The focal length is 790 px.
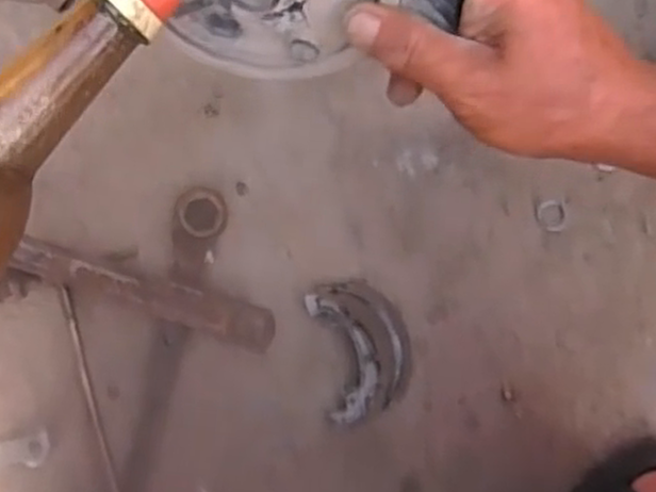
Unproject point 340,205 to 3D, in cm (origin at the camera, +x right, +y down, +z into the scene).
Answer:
(0.8, -3.3, 61.5)

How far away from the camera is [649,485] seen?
2.012 ft

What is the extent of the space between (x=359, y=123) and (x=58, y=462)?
1.123 ft

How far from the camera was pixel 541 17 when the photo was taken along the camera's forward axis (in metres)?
0.31

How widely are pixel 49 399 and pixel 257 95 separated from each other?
0.28 m

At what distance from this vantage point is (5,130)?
0.30m

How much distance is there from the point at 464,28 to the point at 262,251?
311mm

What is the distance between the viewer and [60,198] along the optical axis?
587mm

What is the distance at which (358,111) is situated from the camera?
61.0cm

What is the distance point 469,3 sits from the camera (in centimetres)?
32.8

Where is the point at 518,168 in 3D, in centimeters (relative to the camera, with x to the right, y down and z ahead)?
(14.5, -6.2, 63.2)

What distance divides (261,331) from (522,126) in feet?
0.98

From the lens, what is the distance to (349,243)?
0.62m

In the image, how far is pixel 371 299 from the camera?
0.60 m

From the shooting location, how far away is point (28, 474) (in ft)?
1.95

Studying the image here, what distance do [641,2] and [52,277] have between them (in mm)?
505

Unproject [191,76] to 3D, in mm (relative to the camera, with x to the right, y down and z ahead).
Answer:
(-108, -134, 606)

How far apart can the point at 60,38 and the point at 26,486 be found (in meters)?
0.41
